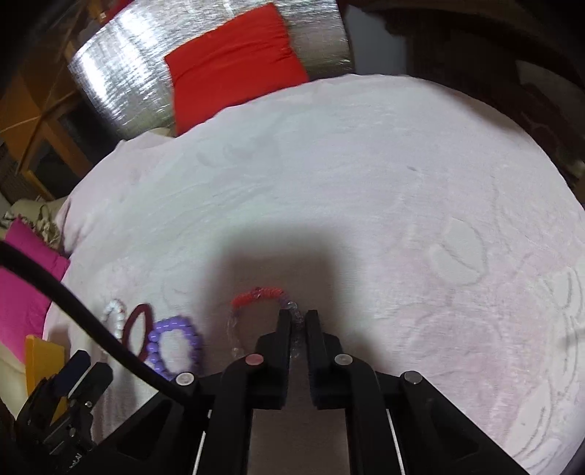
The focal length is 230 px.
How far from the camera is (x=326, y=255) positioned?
5.80 inches

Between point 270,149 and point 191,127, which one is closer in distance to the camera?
point 270,149

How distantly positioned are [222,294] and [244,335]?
36 millimetres

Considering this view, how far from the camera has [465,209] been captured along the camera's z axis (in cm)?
13.4

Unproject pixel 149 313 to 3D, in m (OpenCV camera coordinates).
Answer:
(-0.128, 0.048, 0.163)

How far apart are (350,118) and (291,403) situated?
29.1 cm

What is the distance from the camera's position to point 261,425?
10.2cm

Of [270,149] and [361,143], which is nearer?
[361,143]

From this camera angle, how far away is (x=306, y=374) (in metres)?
0.113

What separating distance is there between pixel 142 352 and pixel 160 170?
1.081 feet

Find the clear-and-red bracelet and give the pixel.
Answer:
[256, 294]

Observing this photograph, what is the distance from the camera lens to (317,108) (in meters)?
0.275

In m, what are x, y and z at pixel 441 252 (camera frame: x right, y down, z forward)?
(0.096, -0.004, 0.126)

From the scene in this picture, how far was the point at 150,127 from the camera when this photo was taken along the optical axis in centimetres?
66.4

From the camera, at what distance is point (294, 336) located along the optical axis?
12.3cm

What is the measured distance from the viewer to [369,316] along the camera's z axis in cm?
12.1

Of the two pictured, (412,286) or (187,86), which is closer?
(412,286)

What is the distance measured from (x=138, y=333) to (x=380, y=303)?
196 millimetres
